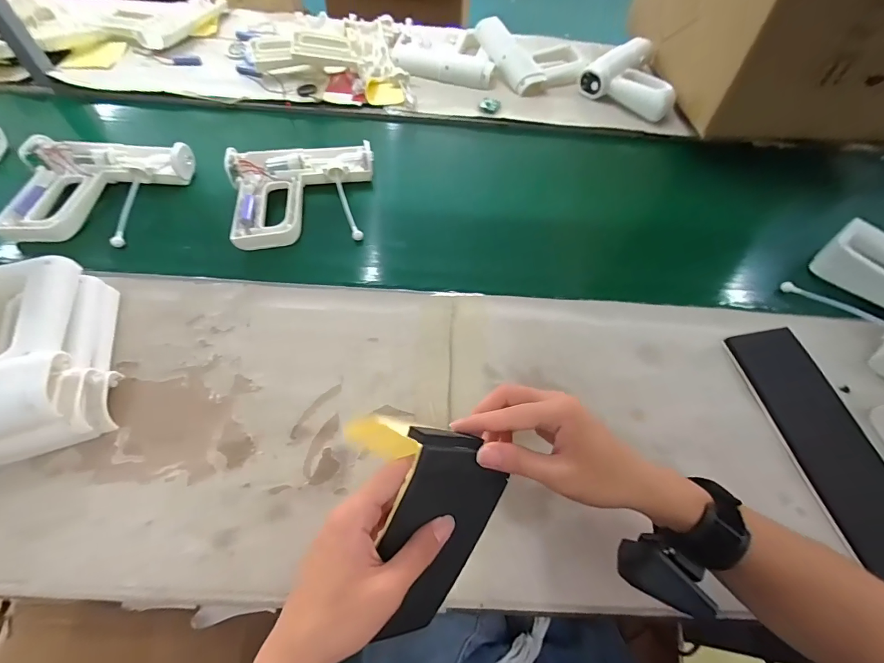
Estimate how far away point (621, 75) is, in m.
0.756
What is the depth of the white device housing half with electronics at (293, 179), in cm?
58.7
